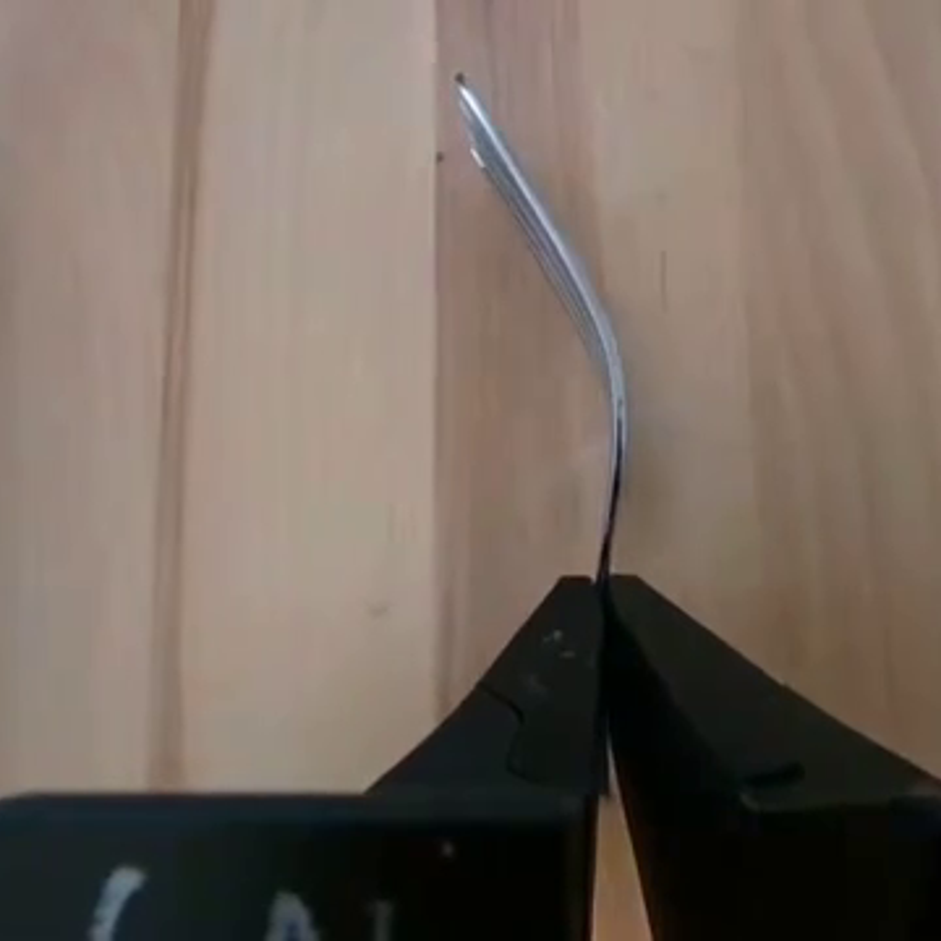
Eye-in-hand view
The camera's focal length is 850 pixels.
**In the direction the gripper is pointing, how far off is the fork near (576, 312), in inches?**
1.6 inches

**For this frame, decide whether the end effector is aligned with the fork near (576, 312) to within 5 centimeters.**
Yes

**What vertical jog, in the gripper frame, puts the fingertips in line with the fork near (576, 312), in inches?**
1.3 inches up

